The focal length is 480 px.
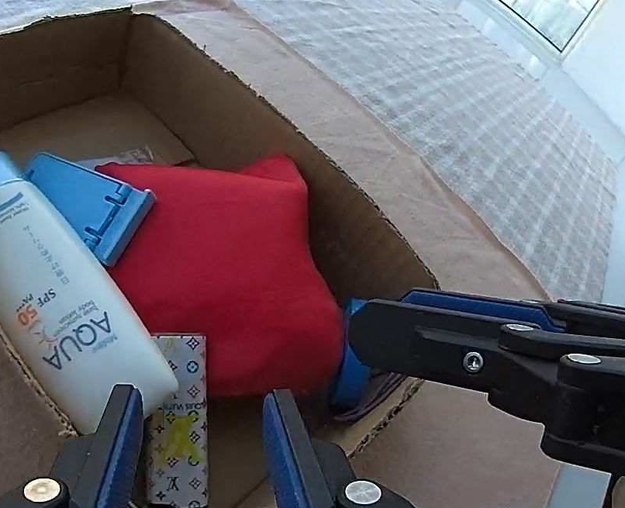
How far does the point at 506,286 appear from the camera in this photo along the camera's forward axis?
0.373 metres

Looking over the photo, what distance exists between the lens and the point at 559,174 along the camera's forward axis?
2.011ft

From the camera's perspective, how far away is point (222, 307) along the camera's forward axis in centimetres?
18.2

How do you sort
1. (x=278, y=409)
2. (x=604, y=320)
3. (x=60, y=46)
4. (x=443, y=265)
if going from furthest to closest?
(x=443, y=265) > (x=60, y=46) > (x=604, y=320) > (x=278, y=409)

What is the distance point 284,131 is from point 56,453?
192 mm

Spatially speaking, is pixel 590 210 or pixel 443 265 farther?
pixel 590 210

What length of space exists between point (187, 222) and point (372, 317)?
0.326 ft

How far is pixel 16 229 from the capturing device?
15.9cm

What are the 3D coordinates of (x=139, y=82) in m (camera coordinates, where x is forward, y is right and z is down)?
(0.285, -0.109, -0.115)

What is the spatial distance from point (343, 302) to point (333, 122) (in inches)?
7.30

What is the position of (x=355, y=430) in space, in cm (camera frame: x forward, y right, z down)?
(18.0, 1.9, 6.8)

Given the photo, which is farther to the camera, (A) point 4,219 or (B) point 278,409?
(A) point 4,219

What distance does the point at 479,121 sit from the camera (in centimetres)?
56.3

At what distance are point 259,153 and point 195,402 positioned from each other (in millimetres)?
146

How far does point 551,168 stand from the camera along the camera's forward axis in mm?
604

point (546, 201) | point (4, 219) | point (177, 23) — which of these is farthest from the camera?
point (546, 201)

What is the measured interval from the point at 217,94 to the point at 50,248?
0.143 m

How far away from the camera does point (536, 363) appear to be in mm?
93

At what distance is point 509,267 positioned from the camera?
389 mm

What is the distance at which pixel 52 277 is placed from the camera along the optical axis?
152mm

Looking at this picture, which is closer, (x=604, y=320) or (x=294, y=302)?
(x=604, y=320)

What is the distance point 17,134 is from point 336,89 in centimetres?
28.5

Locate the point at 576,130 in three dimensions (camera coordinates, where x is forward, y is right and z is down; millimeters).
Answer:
(832, 542, -243)
